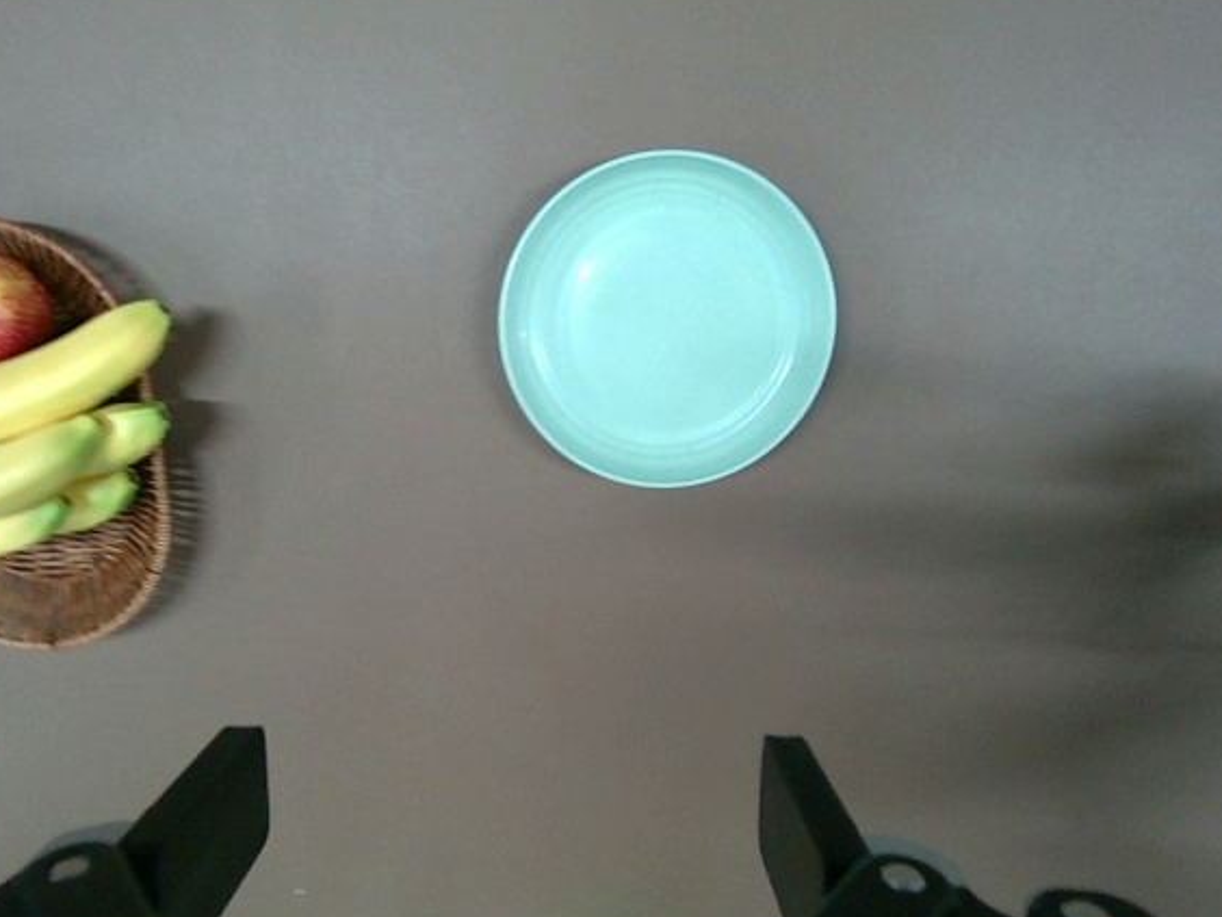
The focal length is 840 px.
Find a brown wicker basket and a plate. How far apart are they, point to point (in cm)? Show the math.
Brown wicker basket: pixel (68, 590), depth ≈ 57.1 cm
Plate: pixel (670, 298), depth ≈ 51.5 cm
Offset in the image plane ≈ 44.7 cm
Depth offset = 57.1 − 51.5 = 5.6 cm
Distance = √(offset in the image plane² + depth offset²) = √(44.7² + 5.6²) = 45.0 cm
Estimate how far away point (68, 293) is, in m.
0.514
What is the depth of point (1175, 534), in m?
0.540
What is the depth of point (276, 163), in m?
0.511
